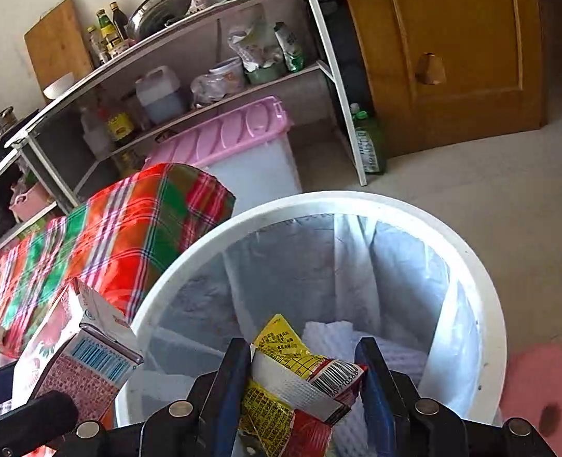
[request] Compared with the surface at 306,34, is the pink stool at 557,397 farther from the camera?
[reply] Nope
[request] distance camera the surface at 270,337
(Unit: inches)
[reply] Close to 4.5 in.
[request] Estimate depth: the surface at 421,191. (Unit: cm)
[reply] Roughly 97.2 cm.
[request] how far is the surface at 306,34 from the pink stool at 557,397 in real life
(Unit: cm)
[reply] Looks like 131.5 cm.
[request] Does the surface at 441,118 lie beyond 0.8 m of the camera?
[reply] Yep
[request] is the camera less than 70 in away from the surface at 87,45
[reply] Yep
